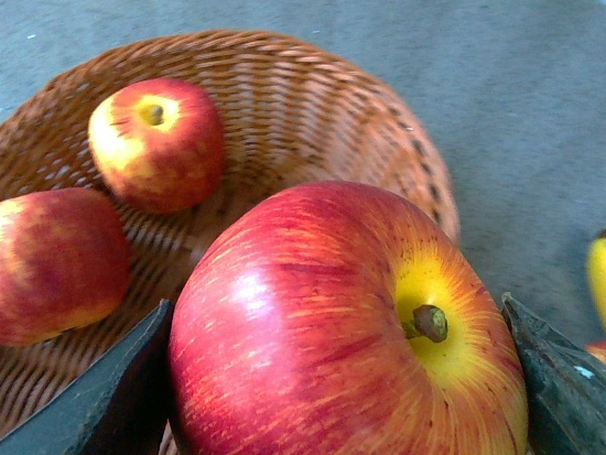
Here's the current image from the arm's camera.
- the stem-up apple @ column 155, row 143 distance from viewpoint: 21 centimetres
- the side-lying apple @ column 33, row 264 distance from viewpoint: 17 centimetres
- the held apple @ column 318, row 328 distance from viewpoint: 7 centimetres
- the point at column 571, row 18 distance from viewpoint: 42 centimetres
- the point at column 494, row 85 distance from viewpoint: 36 centimetres
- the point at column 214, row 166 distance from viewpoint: 24 centimetres
